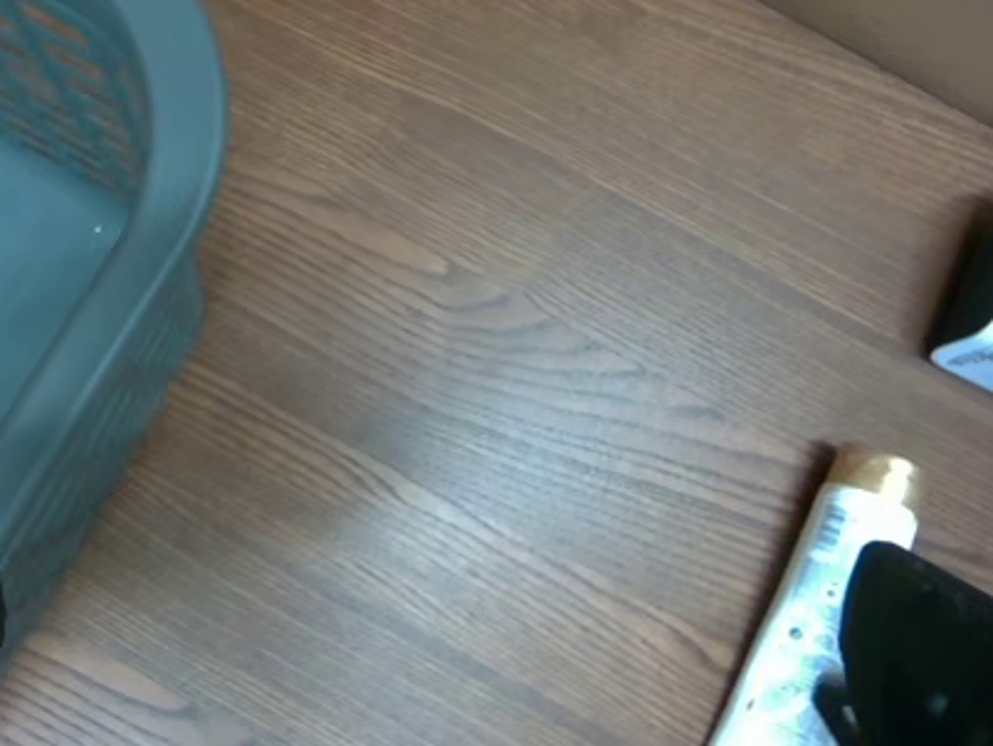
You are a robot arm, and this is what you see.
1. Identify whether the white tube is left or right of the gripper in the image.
Looks like right.
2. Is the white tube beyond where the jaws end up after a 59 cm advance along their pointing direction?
No.
